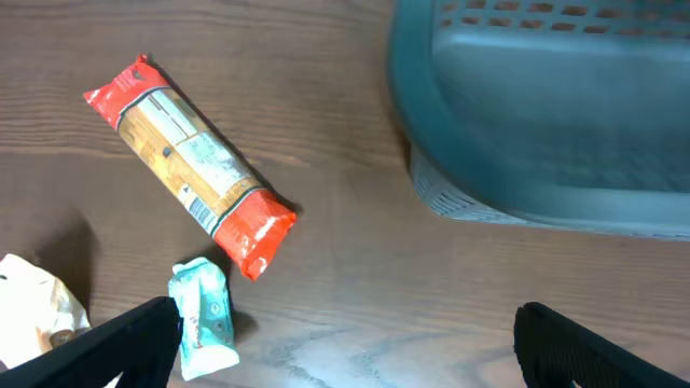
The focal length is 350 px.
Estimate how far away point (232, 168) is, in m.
0.394
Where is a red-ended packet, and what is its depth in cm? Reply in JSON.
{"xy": [235, 209], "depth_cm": 37.5}
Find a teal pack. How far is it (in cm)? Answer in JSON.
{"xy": [197, 289], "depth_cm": 35.5}
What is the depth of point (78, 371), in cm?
6.3
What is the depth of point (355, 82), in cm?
44.8
